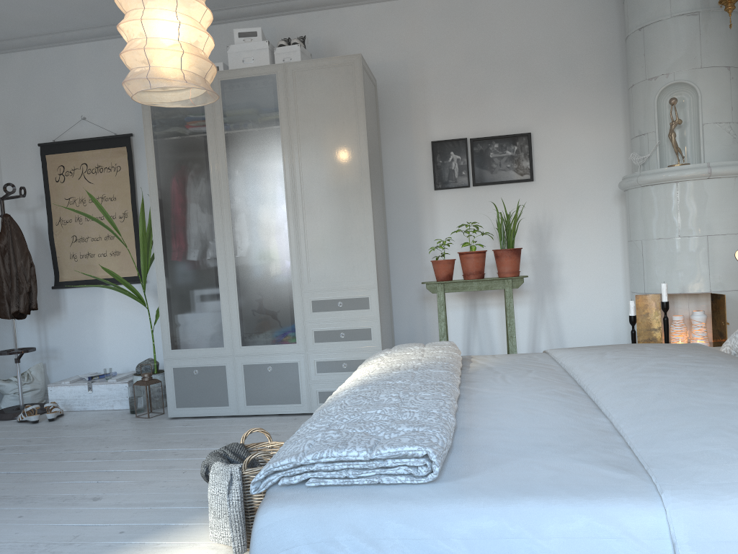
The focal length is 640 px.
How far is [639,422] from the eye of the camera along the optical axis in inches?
52.7

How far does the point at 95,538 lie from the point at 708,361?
215 centimetres

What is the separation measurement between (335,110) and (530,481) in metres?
3.11

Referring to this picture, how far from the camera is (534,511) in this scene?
3.55 ft

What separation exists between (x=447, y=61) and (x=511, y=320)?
6.18 feet

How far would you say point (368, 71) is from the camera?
4.09 m

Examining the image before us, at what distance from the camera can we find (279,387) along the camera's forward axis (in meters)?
4.03

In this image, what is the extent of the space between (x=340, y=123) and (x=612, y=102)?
6.18ft

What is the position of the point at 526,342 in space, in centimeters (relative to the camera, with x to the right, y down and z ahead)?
(111, 38, 450)

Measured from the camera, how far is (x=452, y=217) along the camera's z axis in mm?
4528

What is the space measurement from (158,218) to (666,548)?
3667 mm

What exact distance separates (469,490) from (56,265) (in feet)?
15.5

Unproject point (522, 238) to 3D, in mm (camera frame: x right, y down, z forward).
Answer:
(1069, -351, 4458)

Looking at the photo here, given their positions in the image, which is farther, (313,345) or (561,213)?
(561,213)

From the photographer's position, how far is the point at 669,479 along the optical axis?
110cm

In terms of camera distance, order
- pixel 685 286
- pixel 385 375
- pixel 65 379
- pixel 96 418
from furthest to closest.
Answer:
1. pixel 65 379
2. pixel 96 418
3. pixel 685 286
4. pixel 385 375

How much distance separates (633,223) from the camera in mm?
3856

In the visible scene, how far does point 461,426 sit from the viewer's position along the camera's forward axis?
148cm

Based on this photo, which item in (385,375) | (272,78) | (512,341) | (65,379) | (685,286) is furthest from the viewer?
(272,78)

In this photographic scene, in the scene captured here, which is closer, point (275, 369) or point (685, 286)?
point (685, 286)

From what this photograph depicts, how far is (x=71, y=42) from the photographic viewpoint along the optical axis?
4.89 metres

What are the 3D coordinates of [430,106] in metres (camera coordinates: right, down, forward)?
(0.43, -1.28, 4.50)

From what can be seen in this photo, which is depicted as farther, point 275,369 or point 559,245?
point 559,245
